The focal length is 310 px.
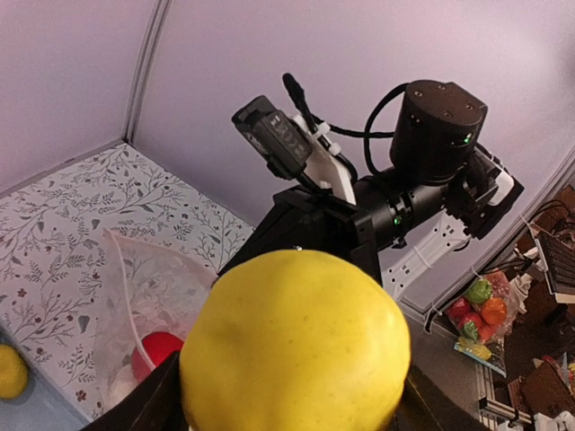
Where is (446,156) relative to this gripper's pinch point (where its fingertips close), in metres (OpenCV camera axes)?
(0.109, -0.089, 0.092)

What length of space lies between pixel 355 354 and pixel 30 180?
0.76 metres

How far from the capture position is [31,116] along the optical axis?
1.557ft

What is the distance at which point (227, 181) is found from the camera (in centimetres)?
79.7

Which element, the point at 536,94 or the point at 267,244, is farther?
the point at 536,94

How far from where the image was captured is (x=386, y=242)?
0.739 feet

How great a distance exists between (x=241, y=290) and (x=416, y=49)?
24.58 inches

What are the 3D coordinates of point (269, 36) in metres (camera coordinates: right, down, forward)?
(-0.034, -0.387, 0.602)

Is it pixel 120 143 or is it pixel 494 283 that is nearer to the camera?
pixel 494 283

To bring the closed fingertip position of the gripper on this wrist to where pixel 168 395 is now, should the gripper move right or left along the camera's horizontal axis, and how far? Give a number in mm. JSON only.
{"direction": "left", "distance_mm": 33}

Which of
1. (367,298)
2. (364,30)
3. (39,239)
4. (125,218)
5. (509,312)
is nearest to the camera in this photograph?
(367,298)

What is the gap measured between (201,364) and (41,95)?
2.277 feet

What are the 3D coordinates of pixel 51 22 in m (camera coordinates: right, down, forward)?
(-0.448, -0.363, 0.392)

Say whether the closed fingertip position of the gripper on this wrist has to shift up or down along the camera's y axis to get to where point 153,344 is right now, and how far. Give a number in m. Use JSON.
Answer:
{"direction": "down", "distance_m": 0.104}

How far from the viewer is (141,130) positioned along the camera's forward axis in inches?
32.59

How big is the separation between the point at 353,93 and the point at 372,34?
0.14 m

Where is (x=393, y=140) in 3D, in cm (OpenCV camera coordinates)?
(8.1, -5.3, 21.5)

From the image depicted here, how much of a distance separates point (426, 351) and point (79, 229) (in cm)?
84.2

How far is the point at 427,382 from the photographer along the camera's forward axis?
0.07 m

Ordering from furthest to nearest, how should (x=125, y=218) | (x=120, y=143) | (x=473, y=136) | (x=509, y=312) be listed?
(x=120, y=143) > (x=509, y=312) > (x=125, y=218) > (x=473, y=136)

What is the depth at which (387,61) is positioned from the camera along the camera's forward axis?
1.800 feet

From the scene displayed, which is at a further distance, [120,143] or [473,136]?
[120,143]

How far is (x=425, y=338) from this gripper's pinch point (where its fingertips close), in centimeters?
76.3

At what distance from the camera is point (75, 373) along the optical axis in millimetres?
330

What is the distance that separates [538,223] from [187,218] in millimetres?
832

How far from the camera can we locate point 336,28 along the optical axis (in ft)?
1.81

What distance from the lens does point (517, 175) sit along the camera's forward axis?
54.3cm
